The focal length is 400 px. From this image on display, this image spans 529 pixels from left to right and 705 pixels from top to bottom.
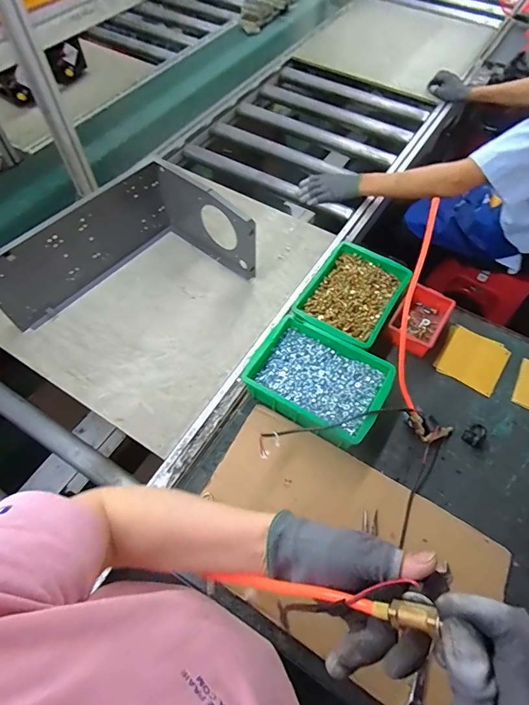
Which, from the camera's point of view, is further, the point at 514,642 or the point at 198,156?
the point at 198,156

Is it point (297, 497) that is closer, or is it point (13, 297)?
point (297, 497)

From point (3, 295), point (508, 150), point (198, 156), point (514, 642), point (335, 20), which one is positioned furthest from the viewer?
point (335, 20)

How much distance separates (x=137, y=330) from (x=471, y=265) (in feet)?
3.475

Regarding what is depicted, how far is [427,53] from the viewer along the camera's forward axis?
5.288 ft

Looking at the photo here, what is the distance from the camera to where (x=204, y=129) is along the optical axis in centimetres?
128.5

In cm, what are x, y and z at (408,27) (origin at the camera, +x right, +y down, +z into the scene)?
(58.8, -133.2, 161.9)

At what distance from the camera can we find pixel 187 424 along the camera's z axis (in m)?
0.762

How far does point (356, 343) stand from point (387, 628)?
55.3 centimetres

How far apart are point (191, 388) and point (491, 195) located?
1.074 metres

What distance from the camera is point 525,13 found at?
155.8cm

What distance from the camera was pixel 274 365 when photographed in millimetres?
773

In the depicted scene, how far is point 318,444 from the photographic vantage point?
0.726 metres

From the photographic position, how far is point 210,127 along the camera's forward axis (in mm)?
1303

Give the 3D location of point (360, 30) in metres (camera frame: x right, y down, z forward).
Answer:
(0.387, -1.294, 1.589)

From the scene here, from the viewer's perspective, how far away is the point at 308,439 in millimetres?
729

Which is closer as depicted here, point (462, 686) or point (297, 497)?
point (462, 686)

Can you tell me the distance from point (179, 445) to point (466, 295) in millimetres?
1114

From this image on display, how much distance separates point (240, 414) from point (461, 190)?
0.771 m

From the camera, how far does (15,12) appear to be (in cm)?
73.3

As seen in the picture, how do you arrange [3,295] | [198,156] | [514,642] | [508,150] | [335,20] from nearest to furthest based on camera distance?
[514,642] → [3,295] → [508,150] → [198,156] → [335,20]

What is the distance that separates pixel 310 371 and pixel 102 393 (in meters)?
0.415

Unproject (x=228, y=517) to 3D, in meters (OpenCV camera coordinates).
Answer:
(-0.033, 0.152, 0.364)
